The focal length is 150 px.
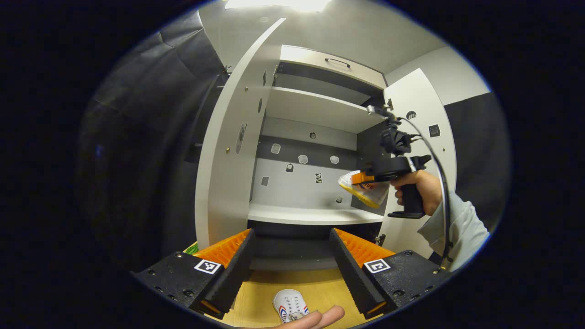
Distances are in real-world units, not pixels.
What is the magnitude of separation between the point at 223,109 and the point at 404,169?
283 mm

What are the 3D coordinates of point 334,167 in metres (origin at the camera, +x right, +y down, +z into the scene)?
(0.199, 0.010, 0.665)

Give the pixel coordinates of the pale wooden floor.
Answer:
[315, 286]

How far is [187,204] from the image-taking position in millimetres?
617

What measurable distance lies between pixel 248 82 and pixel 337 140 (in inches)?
23.05

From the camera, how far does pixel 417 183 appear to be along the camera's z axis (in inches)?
7.68

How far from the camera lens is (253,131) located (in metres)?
0.28

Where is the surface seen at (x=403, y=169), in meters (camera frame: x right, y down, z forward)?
(0.194, 0.007, 0.201)

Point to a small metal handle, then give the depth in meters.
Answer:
(337, 60), 0.433 meters

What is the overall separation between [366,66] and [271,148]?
0.65 metres

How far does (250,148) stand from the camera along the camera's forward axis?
27.8cm

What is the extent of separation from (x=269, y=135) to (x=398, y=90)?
59.8 centimetres

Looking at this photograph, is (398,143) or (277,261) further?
(277,261)

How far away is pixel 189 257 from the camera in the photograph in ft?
0.20

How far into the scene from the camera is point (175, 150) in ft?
1.80

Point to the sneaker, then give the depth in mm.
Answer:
(366, 192), 323 mm

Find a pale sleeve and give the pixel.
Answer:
(459, 230)

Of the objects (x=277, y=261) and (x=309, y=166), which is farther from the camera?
(x=309, y=166)

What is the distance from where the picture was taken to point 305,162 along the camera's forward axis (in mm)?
647

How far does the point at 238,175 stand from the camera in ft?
0.71

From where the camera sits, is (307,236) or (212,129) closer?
(212,129)
